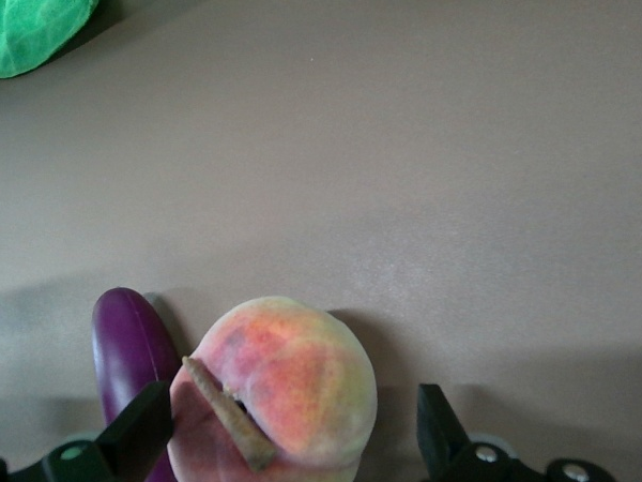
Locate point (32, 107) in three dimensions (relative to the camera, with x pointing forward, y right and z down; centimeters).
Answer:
(35.1, -24.4, -11.3)

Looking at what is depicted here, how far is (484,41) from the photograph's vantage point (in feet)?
0.614

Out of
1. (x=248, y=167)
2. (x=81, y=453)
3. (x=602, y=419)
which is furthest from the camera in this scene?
(x=248, y=167)

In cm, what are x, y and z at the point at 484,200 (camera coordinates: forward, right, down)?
(17.4, 6.9, -1.7)

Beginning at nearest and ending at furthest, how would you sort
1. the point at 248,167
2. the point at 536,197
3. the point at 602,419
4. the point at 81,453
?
the point at 81,453 < the point at 602,419 < the point at 536,197 < the point at 248,167

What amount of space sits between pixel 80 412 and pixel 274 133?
0.210 m

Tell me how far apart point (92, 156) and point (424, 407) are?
0.933ft

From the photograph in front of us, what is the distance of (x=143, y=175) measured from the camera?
0.273m

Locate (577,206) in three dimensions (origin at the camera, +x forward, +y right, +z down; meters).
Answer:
(0.158, 0.100, -0.014)

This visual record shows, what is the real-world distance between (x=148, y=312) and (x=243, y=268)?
0.057m

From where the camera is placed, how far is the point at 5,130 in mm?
362

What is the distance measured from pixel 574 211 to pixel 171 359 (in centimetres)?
19.7

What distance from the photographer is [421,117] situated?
194 millimetres

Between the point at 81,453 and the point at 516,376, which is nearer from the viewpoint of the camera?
the point at 81,453

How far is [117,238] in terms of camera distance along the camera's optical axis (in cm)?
27.3

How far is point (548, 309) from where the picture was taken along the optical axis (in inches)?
6.16

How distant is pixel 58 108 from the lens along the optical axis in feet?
1.093

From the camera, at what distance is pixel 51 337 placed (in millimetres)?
283

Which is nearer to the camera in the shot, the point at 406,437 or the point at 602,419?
the point at 602,419

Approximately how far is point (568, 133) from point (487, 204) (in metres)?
0.042

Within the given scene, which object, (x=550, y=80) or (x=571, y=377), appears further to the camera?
(x=550, y=80)

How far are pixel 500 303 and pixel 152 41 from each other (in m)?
0.288

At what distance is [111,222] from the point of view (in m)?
0.278
